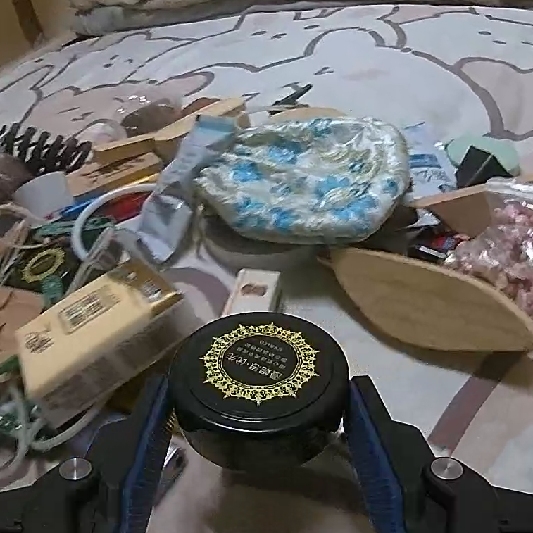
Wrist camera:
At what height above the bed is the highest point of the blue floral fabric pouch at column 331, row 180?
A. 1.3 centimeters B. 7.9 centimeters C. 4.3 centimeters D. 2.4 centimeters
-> C
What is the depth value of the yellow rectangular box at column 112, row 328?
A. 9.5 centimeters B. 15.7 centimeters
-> B
